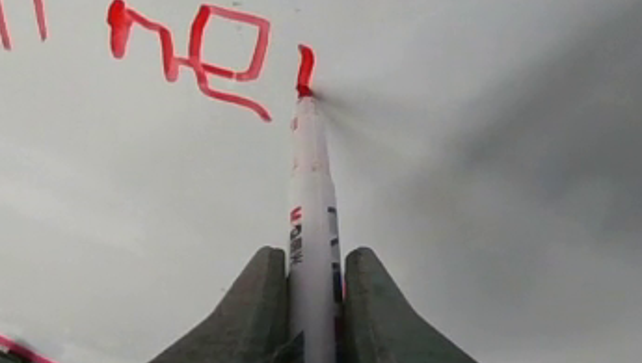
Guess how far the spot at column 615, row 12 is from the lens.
5.9 in.

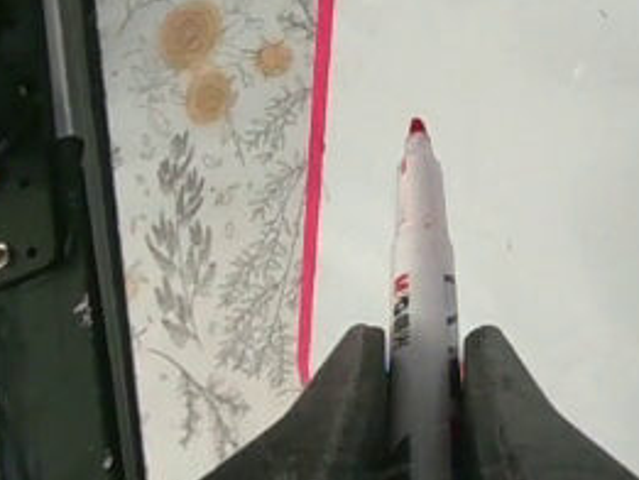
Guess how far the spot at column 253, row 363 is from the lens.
19.4 in.

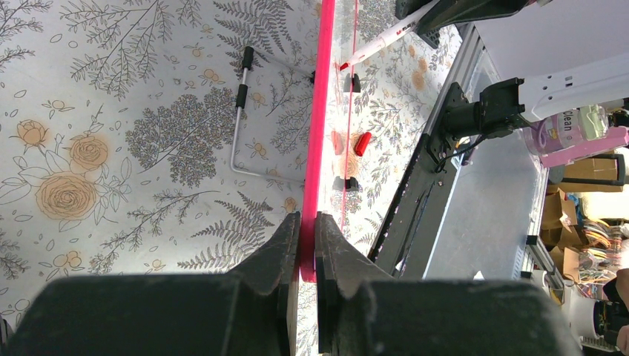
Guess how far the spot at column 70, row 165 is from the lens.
10.4 in.

